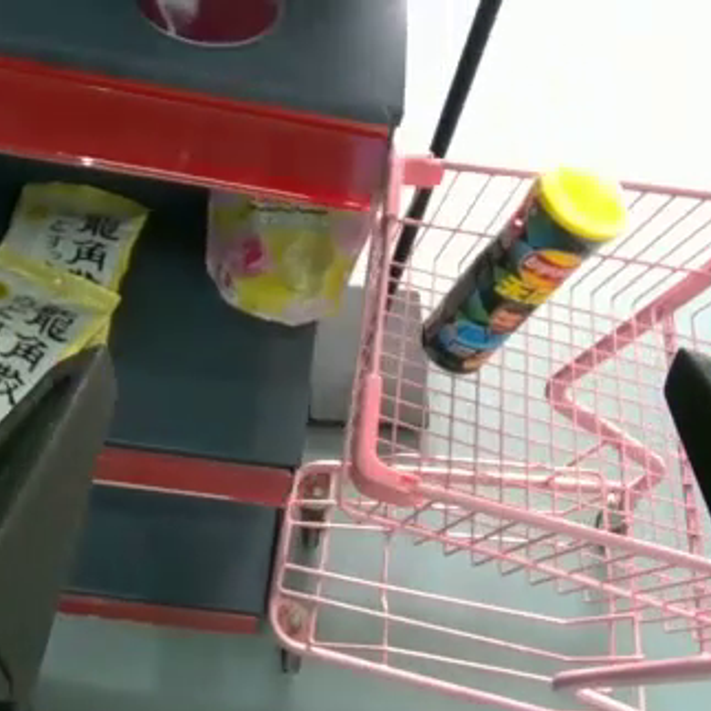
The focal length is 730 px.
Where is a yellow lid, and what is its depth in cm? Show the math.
Pixel: (584, 205)
Edges: (537, 179), (624, 223)
Size in pixels = √((624 − 537)² + (223 − 179)²) = 97 px
Physical size ≈ 6.4 cm
Distance = focal length × physical size ÷ size in pixels = 730 × 6.4 ÷ 97 = 48.2 cm
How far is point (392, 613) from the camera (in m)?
1.138
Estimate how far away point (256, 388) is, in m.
0.715
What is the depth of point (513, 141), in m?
1.782
